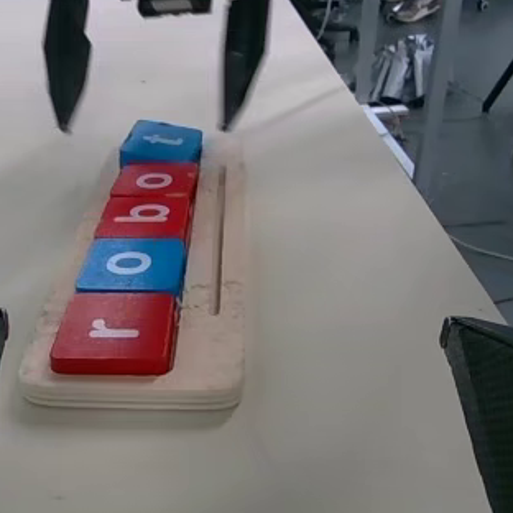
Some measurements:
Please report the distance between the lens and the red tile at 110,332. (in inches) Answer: 7.0 in
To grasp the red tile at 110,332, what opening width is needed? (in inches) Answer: 1.3 in
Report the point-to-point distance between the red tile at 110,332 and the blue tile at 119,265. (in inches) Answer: 1.4 in
